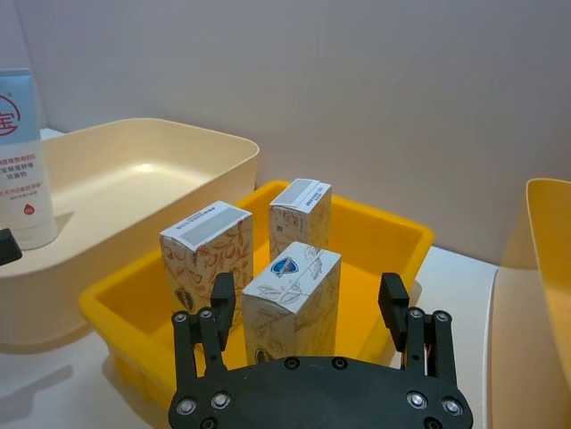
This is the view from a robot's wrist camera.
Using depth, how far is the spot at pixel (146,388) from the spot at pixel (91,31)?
Close to 57.1 centimeters.
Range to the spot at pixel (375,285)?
That's 35.3 centimeters.
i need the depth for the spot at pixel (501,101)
About 33.8 centimeters from the camera.
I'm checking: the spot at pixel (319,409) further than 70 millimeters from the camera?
Yep
